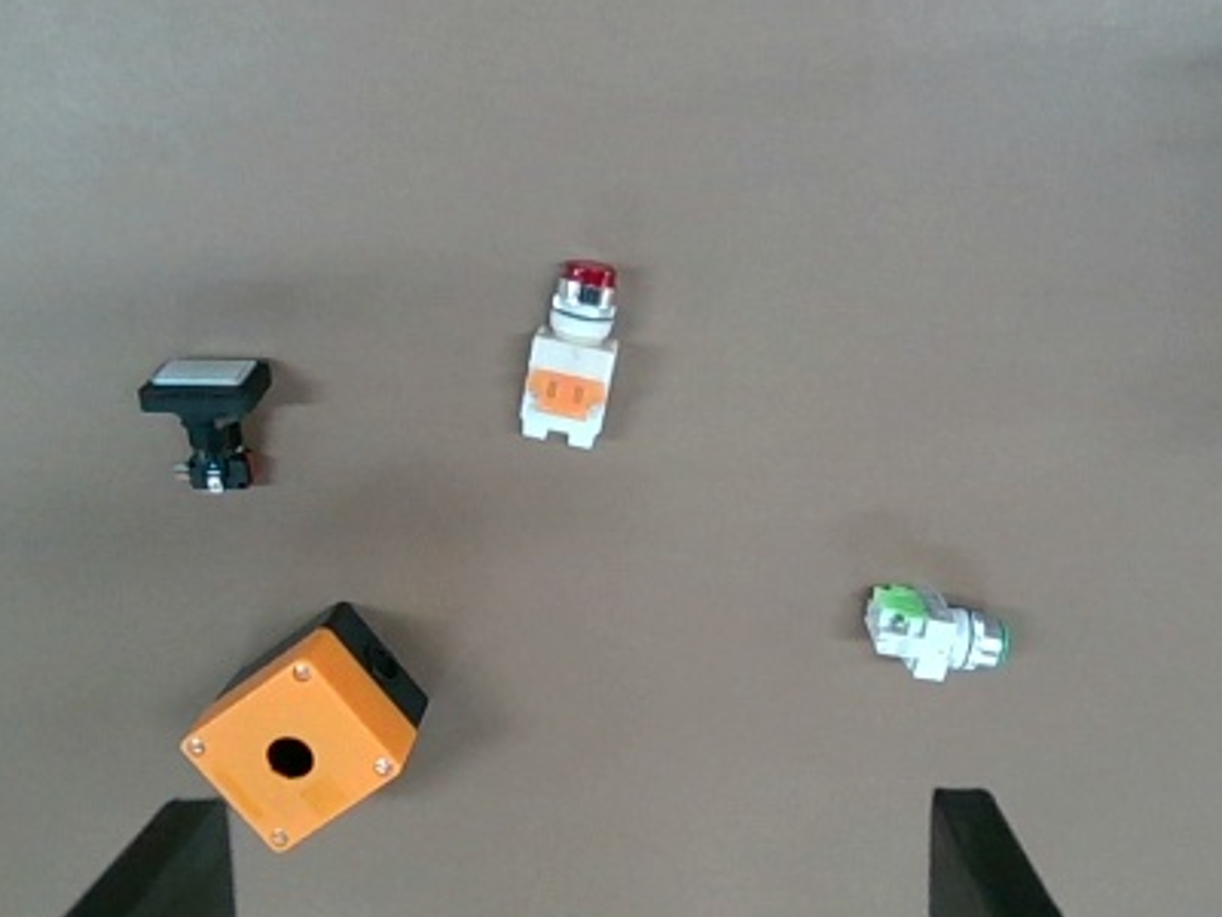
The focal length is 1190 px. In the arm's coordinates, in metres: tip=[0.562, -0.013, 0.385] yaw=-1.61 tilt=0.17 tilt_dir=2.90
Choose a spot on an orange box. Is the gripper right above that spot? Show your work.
Orange box: pixel (310, 729)
Spot straight below the gripper: (669, 296)
Offset right in the picture ≈ -0.165 m
Offset up in the picture ≈ -0.187 m
Picture right, in the arm's axes = (cos(yaw), sin(yaw)) = (cos(-1.61), sin(-1.61)) = (-0.039, -0.999)
Picture up, in the arm's axes = (-sin(yaw), cos(yaw)) = (0.999, -0.039)
Move = offset right × picture right + offset up × picture up = -0.165 × (-0.039, -0.999) + (-0.187) × (0.999, -0.039) = (-0.180, 0.172) m
New position = tip + move = (0.562, -0.013) + (-0.180, 0.172) = (0.382, 0.159) m
Distance to move = √((-0.180)² + 0.172²) = 0.249 m
Lined up (within 0.02 m)? 0.249 ≥ 0.02, so no
